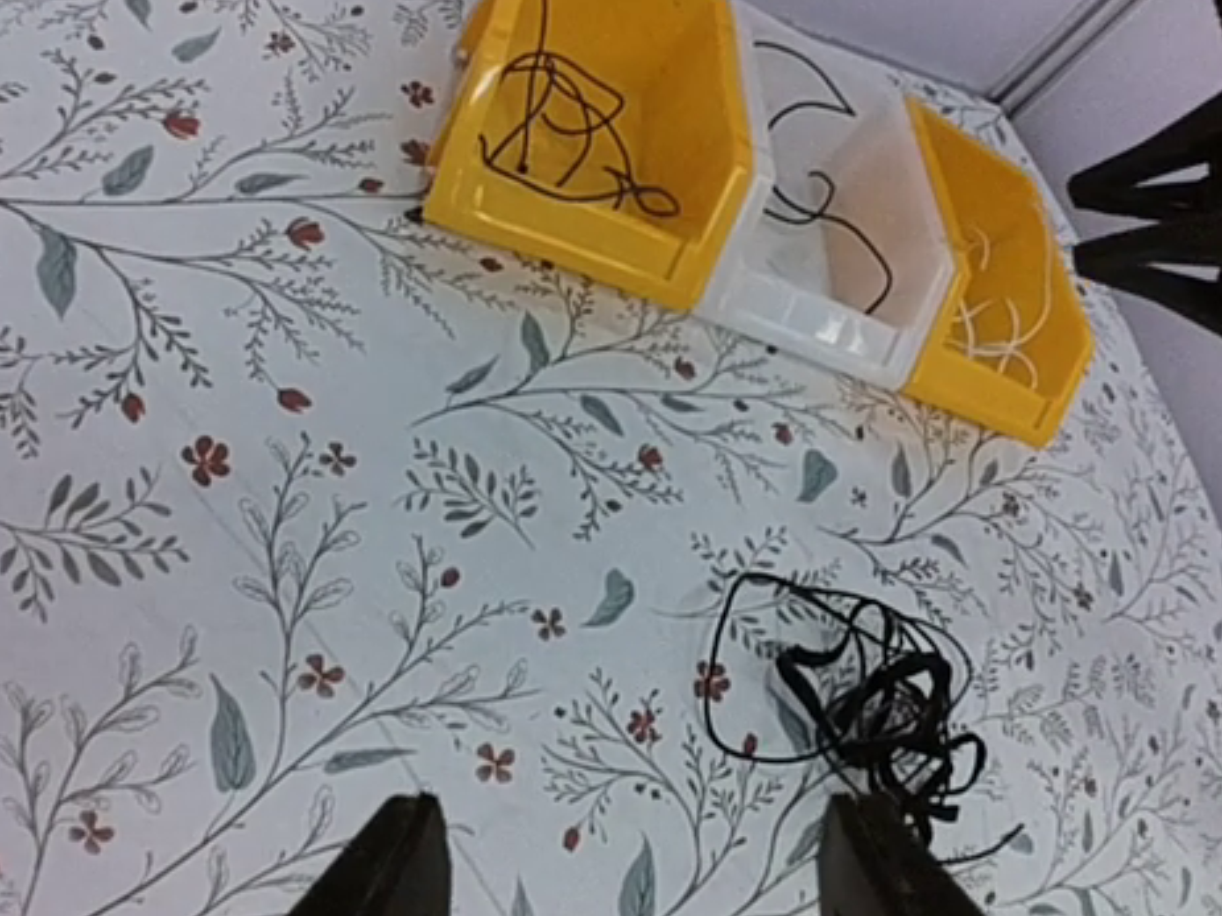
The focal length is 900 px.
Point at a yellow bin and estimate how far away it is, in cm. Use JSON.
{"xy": [592, 154], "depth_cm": 43.5}
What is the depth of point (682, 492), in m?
0.36
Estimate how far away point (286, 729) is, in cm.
24.3
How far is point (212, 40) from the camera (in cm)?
35.7
